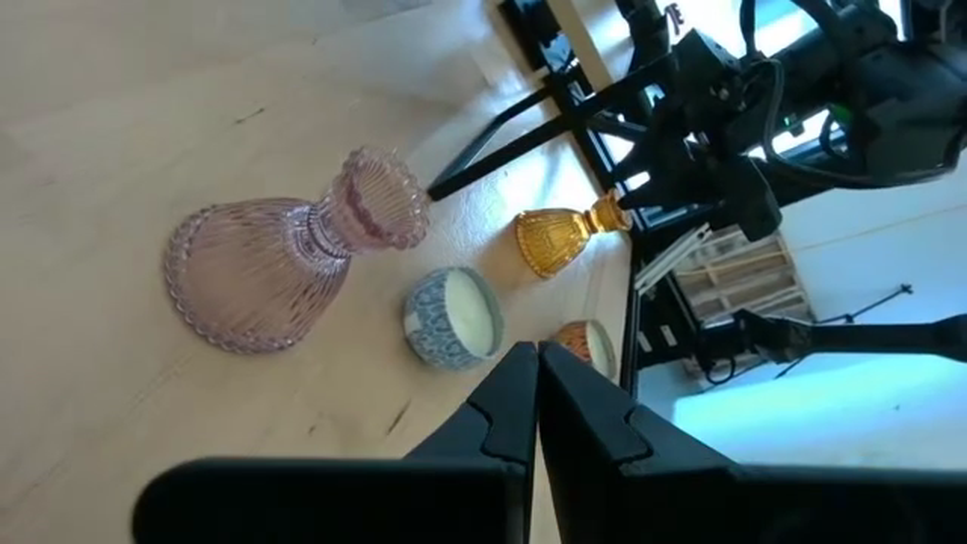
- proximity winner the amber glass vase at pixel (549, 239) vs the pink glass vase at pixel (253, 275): The pink glass vase
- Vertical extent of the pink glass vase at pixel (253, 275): 0.089m
